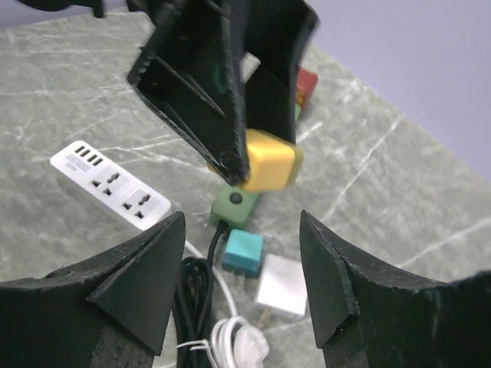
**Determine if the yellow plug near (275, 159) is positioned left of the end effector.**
no

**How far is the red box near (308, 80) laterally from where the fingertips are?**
right by 0.096 meters

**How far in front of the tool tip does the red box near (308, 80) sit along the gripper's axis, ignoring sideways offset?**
0.368 meters

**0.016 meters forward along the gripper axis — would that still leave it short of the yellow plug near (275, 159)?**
yes

